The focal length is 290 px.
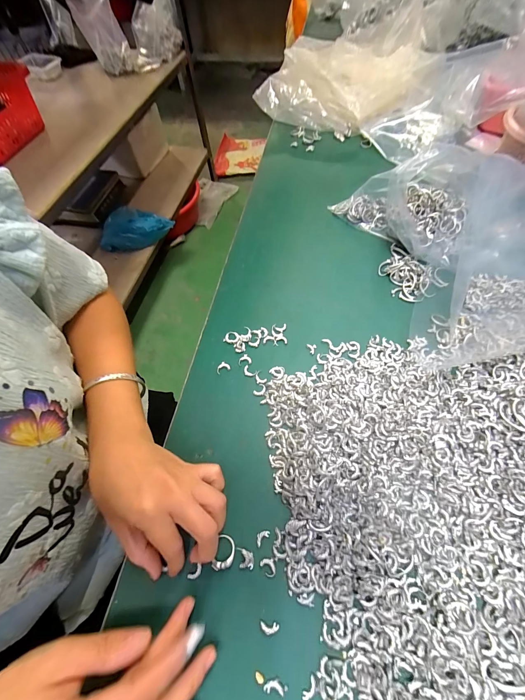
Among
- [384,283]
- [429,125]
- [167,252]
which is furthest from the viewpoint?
[167,252]

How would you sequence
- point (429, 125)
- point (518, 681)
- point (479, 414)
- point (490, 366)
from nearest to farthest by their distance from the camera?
1. point (518, 681)
2. point (479, 414)
3. point (490, 366)
4. point (429, 125)

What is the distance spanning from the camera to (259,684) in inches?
8.19

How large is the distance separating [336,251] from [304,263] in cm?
5.2

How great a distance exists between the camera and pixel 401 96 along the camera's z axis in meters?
0.576

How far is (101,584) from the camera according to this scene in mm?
306

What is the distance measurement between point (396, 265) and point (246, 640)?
0.427 metres

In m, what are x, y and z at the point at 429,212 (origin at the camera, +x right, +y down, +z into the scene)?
(0.227, -0.187, 0.397)

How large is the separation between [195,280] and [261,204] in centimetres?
96.6

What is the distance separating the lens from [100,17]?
113.8 centimetres

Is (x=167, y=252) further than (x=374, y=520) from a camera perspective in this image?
Yes

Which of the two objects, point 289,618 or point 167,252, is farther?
point 167,252

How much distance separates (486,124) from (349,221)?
31.3 centimetres

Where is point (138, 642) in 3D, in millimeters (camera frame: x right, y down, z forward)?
(-79, 187, 185)

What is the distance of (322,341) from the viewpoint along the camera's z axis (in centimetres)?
35.1

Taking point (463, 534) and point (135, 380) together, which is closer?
point (463, 534)

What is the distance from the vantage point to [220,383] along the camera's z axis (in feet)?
1.079

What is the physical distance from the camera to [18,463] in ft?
0.585

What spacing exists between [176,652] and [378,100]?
2.587ft

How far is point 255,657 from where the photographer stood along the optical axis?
0.709 feet

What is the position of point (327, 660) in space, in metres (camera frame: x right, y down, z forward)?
(0.048, 0.228, 0.213)

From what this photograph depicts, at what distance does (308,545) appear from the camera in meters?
0.244

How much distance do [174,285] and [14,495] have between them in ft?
4.188
